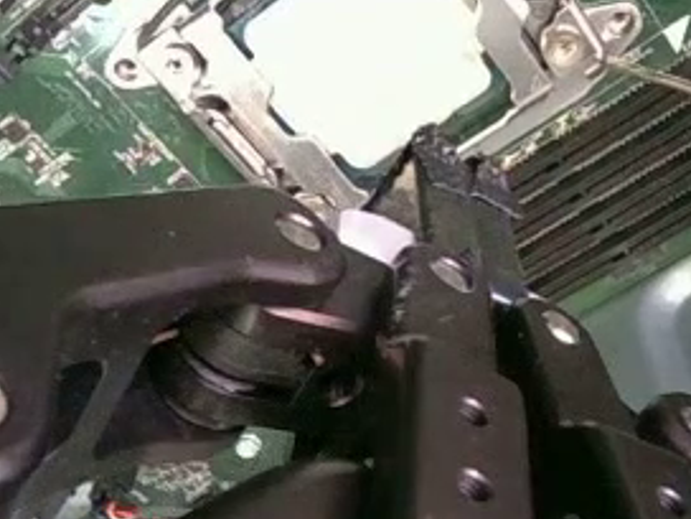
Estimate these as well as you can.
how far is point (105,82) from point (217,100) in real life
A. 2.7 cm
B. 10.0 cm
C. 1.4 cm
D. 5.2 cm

A

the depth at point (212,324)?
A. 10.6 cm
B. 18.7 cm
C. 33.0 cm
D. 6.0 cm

A

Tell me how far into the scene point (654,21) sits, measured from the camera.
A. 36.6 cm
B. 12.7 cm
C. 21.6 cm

C

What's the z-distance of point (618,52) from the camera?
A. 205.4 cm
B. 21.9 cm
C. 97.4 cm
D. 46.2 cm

B

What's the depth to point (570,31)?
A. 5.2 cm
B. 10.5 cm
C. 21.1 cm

C

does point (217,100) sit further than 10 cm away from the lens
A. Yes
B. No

A

